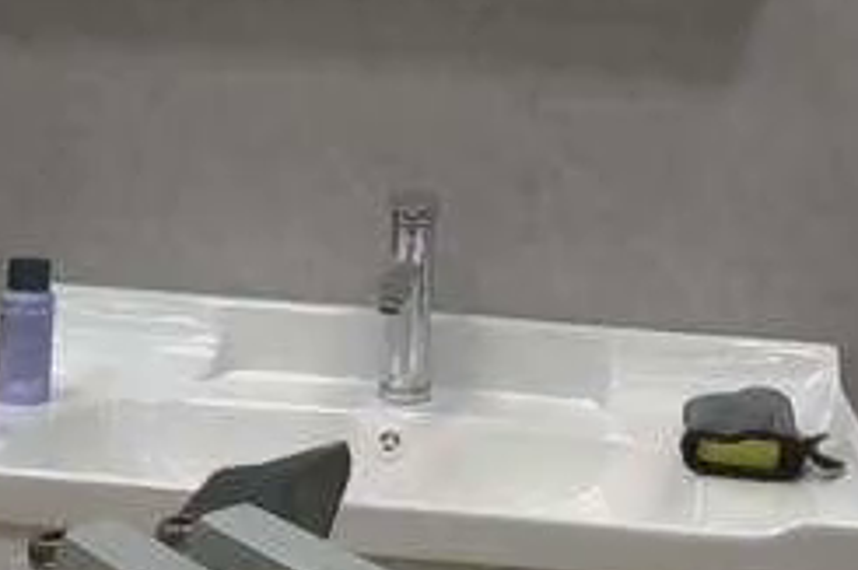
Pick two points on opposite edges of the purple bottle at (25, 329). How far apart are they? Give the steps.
Physical size ≈ 12.3 cm
Edge pixels: (22, 404), (29, 258)
Size in pixels = √((29 - 22)² + (404 - 258)²) = 146 px
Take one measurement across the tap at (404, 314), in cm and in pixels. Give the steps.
Physical size ≈ 19.4 cm
Edge pixels: (401, 404), (410, 194)
Size in pixels = √((410 - 401)² + (404 - 194)²) = 210 px
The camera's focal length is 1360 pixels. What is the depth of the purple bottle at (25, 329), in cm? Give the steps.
Distance from the camera = focal length × physical size / size in pixels = 1360 × 12.3 / 146 = 114.6 cm
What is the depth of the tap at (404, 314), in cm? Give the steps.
Distance from the camera = focal length × physical size / size in pixels = 1360 × 19.4 / 210 = 125.6 cm
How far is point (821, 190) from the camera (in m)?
1.303
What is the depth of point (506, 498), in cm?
117.6
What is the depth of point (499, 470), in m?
1.185
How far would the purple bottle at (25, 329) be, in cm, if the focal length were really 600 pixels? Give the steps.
Distance from the camera = focal length × physical size / size in pixels = 600 × 12.3 / 146 = 50.5 cm
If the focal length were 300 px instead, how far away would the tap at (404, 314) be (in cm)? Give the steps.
Distance from the camera = focal length × physical size / size in pixels = 300 × 19.4 / 210 = 27.7 cm
